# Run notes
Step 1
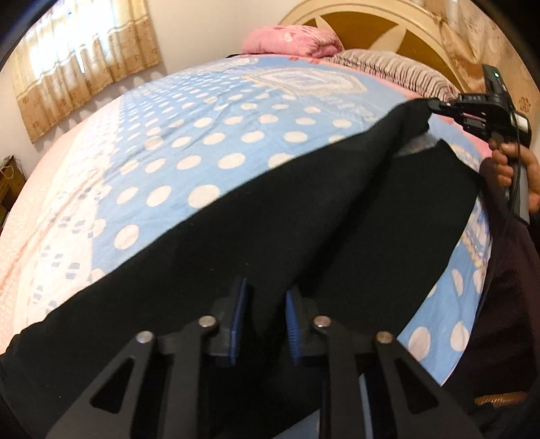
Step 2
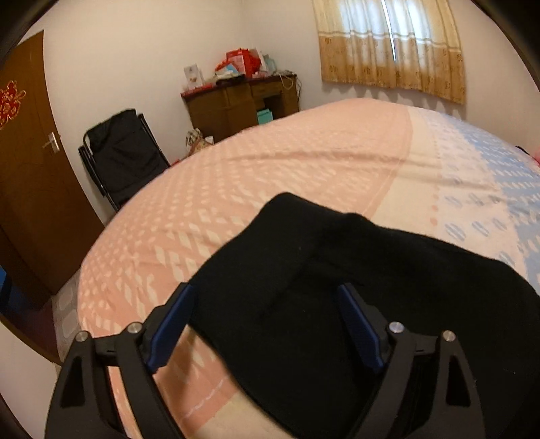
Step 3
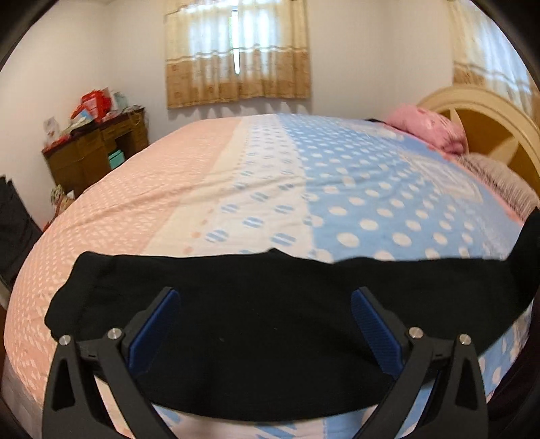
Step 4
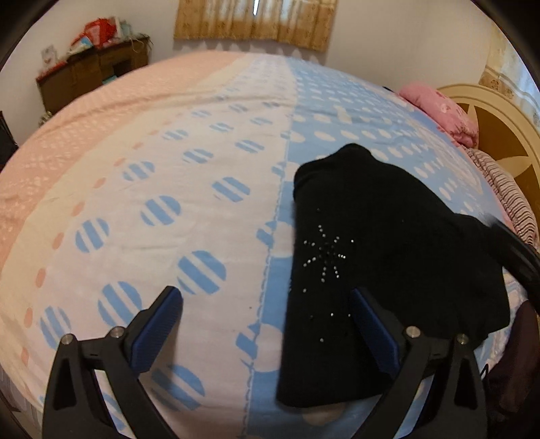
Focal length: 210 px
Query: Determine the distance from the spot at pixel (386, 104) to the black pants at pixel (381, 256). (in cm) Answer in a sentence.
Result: It comes to 76 cm.
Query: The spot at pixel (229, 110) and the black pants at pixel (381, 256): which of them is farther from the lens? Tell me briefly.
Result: Probably the spot at pixel (229, 110).
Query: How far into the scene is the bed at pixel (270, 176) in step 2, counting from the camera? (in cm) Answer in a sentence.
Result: The bed at pixel (270, 176) in step 2 sits about 25 cm away.
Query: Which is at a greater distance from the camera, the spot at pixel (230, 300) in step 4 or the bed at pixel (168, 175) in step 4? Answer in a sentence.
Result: The bed at pixel (168, 175) in step 4 is further away.
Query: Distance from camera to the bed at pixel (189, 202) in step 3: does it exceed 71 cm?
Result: no
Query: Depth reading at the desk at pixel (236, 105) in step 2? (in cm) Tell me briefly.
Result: 144 cm.
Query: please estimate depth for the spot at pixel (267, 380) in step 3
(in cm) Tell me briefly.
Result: Looks like 13 cm.
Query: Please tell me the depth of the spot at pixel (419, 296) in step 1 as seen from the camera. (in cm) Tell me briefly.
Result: Somewhere near 12 cm.
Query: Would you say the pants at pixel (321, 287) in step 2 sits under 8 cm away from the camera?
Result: no
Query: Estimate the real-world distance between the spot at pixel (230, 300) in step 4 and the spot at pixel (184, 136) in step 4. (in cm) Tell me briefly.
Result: Straight line: 19 cm.
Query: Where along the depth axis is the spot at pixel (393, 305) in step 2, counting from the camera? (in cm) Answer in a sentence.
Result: It's roughly 9 cm from the lens.
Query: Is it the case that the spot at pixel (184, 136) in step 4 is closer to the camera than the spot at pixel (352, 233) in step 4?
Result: no
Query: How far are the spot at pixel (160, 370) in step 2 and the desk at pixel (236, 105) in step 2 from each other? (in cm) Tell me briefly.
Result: Somewhere around 174 cm.
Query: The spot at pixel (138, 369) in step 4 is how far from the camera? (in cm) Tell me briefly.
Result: 5 cm or so.
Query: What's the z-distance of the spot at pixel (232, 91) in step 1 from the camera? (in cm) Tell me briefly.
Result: 40 cm from the camera.
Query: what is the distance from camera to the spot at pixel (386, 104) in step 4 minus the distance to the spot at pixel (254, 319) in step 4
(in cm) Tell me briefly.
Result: by 45 cm
